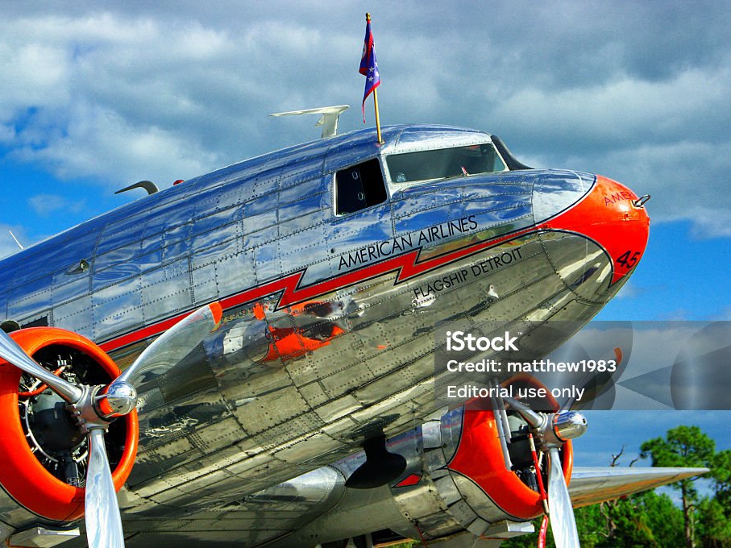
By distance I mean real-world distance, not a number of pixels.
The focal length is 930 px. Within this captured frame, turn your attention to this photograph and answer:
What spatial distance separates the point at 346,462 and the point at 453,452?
1.73 metres

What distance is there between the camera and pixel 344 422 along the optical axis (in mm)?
9225

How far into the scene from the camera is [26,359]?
7.99m

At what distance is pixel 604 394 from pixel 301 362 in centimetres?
422

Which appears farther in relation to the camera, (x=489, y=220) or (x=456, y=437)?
(x=456, y=437)

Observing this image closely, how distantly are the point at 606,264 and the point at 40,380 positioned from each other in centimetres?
513

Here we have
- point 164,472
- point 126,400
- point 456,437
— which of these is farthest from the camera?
point 456,437

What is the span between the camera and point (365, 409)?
9.07 metres

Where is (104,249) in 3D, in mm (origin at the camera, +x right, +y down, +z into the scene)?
(-2791, -263, 9935)

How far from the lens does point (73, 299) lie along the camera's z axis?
9.74 meters

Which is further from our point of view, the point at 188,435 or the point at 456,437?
the point at 456,437

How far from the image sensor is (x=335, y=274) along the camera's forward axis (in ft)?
28.3

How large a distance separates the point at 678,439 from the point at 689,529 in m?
8.04

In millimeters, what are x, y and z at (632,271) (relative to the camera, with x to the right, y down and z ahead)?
(2445, -26, 8578)

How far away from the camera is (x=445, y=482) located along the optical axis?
11.9 metres

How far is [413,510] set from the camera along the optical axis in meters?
12.2

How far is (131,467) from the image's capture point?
8591mm

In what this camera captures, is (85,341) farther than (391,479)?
No

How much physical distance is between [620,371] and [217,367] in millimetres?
4748

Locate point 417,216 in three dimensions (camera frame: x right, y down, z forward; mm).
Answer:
(484, -533, 8624)

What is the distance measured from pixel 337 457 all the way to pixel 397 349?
2098 mm

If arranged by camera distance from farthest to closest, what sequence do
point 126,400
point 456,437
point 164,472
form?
1. point 456,437
2. point 164,472
3. point 126,400

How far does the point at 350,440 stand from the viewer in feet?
31.7
